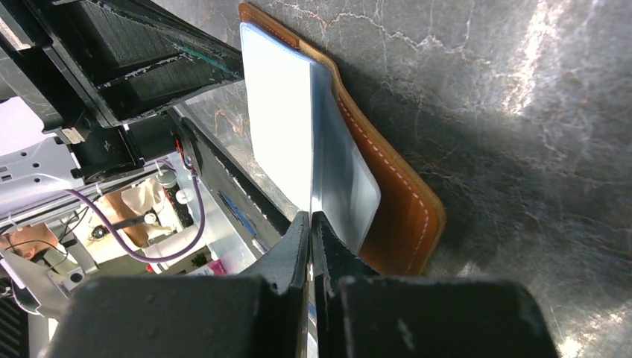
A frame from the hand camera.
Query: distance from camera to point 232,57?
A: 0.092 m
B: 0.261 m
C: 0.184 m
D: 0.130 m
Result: C
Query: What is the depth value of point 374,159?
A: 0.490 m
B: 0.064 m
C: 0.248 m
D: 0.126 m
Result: D
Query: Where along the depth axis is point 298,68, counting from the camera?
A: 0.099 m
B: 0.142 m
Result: B
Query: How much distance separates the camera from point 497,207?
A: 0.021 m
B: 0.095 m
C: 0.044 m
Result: B
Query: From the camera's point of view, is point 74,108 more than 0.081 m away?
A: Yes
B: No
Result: A
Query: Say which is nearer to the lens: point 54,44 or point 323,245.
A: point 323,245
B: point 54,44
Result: A
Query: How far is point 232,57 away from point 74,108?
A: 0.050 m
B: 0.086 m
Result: B
